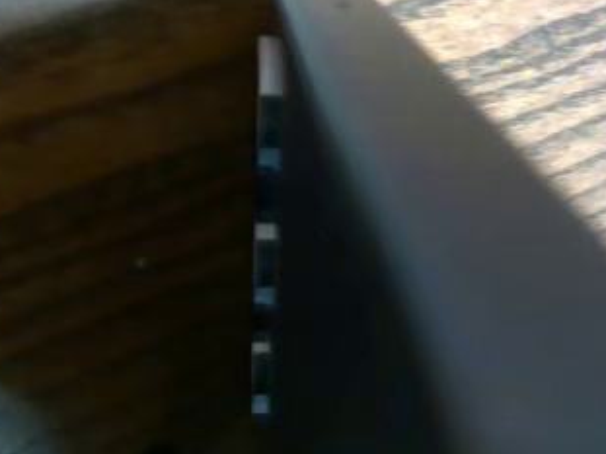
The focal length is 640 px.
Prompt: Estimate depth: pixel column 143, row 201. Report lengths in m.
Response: 0.075 m

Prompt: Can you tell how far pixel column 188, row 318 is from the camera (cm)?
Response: 8.8 cm

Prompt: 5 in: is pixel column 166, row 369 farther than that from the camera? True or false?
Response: false

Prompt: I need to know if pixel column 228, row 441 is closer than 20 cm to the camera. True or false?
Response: true

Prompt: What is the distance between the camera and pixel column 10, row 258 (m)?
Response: 0.069 m

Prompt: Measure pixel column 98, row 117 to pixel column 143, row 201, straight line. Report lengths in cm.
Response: 1.2 cm

